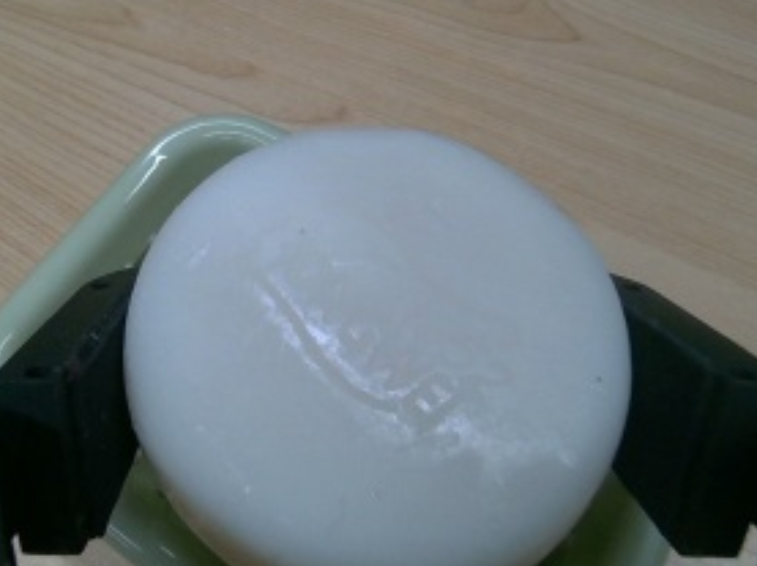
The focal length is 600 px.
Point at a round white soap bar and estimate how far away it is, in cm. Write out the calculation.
Location: (378, 362)
Endpoints: (127, 369), (627, 369)
Size in pixels = 627 − 127 = 500 px
True size ≈ 6.2 cm
Depth = focal length × true size / size in pixels = 600 × 6.2 / 500 = 7.4 cm
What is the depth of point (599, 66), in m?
0.18
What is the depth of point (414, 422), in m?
0.07
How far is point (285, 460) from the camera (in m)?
0.07
